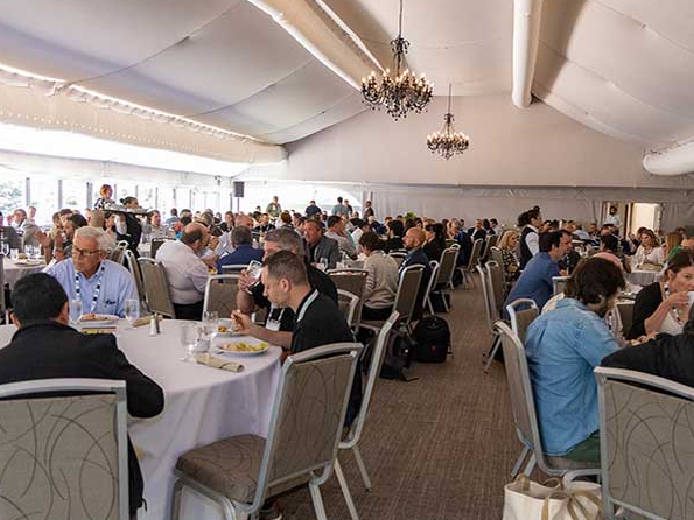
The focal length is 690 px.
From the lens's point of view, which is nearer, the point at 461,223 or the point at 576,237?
the point at 576,237

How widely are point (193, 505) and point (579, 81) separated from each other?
12.5m

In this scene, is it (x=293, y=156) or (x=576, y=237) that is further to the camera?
(x=293, y=156)

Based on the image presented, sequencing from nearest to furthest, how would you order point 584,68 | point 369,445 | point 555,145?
point 369,445 < point 584,68 < point 555,145

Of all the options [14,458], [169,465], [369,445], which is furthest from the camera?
[369,445]

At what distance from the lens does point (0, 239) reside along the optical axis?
9976 millimetres

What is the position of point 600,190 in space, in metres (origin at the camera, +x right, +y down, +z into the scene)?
(7.24, -1.98, 19.55)

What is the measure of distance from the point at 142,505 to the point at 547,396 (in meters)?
1.64

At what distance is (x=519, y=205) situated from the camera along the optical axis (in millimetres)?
20431

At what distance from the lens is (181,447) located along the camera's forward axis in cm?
262

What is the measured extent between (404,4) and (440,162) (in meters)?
10.0

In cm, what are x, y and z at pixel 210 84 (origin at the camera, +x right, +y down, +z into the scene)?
(-237, -305, 1233)

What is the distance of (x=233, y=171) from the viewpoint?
19931 millimetres

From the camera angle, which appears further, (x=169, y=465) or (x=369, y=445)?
(x=369, y=445)

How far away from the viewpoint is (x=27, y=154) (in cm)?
1289

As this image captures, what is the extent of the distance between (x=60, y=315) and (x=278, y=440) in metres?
0.81

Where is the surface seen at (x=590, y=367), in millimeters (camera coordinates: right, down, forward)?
(1028, 455, 2856)

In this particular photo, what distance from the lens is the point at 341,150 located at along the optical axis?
20.9 m

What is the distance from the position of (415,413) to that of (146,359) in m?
2.48

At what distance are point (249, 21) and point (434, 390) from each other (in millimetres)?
6576

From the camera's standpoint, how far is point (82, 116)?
10.9m

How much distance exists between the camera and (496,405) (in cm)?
514

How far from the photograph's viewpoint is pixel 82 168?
1460cm
